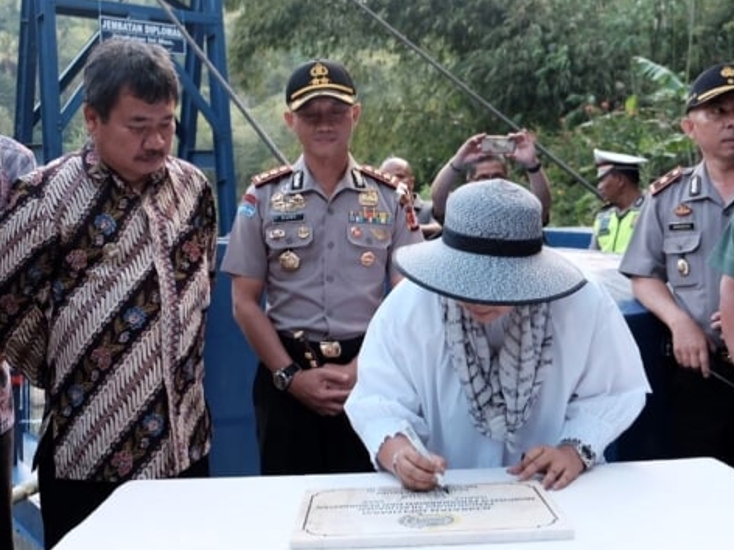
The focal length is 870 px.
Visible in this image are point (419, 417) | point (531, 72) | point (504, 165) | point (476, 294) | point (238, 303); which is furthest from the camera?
point (531, 72)

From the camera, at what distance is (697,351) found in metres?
2.43

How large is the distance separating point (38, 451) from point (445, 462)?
92 cm

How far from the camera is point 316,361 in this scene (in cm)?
252

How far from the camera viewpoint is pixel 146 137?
1912 mm

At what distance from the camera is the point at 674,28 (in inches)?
400

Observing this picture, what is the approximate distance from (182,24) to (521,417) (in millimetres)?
3600

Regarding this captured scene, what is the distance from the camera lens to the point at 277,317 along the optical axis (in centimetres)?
259

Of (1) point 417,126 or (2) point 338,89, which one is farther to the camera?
(1) point 417,126

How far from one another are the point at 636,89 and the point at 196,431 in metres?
9.48

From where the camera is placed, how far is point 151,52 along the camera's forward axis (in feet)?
6.36

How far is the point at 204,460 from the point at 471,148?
6.03 ft

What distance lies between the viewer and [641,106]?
9860 mm

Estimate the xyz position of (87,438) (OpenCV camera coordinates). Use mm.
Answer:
(-597, 351, 1884)

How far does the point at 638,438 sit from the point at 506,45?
9422 millimetres

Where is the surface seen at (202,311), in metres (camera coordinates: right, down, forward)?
(-0.39, 0.09, 2.06)

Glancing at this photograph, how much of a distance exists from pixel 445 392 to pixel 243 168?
47.0ft

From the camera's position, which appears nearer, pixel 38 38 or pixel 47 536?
pixel 47 536

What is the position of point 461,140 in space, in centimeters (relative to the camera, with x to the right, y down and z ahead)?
(137, -195, 1262)

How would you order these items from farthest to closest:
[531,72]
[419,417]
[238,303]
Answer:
[531,72] → [238,303] → [419,417]

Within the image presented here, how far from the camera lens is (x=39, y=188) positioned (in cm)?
191

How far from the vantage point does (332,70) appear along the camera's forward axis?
262cm
